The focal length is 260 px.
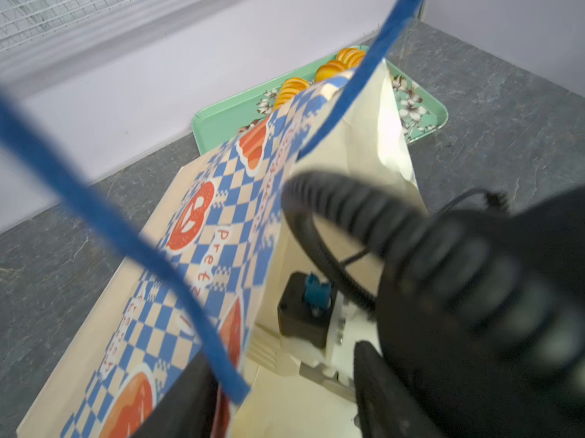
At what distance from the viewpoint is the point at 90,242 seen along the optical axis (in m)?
0.452

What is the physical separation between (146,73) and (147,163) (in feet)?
0.535

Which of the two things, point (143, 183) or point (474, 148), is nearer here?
point (474, 148)

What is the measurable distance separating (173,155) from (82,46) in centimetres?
21.2

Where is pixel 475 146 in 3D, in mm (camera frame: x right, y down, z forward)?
(317, -118, 461)

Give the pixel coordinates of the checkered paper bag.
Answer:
(213, 232)

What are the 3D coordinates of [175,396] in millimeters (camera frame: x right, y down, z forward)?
(-30, 43, 66)

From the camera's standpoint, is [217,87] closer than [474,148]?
No

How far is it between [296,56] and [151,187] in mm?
439

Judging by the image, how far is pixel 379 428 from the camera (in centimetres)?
6.4

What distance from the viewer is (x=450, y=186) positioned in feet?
1.408

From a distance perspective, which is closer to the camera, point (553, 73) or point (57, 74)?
point (57, 74)

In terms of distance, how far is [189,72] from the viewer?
20.15 inches

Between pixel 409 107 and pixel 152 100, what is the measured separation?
51.6 cm

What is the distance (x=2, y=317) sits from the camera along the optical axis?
0.403 m

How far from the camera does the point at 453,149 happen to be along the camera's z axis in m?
0.463

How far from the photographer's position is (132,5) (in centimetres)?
40.6

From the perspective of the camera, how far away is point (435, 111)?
0.501 m
